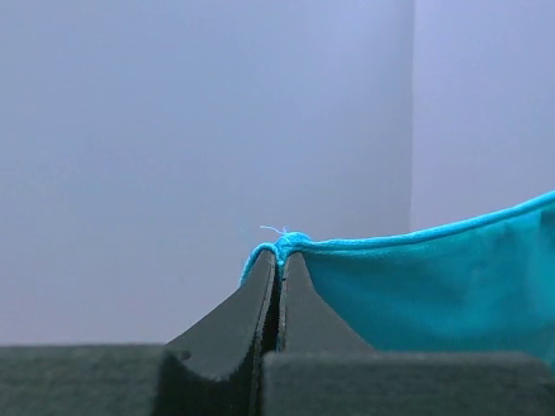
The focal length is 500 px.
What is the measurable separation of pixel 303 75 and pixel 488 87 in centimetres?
34.6

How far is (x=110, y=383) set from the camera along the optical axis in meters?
0.033

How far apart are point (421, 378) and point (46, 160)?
0.666 m

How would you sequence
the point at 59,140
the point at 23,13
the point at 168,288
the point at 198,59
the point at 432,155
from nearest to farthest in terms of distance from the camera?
1. the point at 23,13
2. the point at 59,140
3. the point at 198,59
4. the point at 168,288
5. the point at 432,155

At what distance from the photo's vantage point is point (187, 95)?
0.715 m

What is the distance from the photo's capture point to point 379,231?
1.047 meters

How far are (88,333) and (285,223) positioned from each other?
36.2 centimetres

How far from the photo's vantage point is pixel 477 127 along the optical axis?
91.4 centimetres

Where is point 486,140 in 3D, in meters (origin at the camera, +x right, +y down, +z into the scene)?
(0.393, -0.127, 0.905)

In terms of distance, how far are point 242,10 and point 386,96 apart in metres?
0.360

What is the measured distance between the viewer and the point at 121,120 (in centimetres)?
66.8

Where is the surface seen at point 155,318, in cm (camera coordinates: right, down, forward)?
(-18.7, 17.0, 77.2)

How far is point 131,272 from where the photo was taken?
730 mm

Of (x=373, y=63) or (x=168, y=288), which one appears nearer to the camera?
(x=168, y=288)

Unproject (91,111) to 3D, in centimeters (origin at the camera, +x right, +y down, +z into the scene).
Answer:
(-23.8, -12.4, 64.2)

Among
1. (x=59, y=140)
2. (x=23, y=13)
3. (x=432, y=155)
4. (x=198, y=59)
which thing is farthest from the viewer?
(x=432, y=155)

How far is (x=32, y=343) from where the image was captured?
0.669m

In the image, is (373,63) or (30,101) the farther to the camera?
(373,63)

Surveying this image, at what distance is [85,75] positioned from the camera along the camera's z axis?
0.627 meters

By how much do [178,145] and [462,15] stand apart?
0.577 m

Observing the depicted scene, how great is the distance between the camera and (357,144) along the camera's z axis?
94.6 cm

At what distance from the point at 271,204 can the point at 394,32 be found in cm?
41.6

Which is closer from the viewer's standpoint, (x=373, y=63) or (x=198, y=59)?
(x=198, y=59)
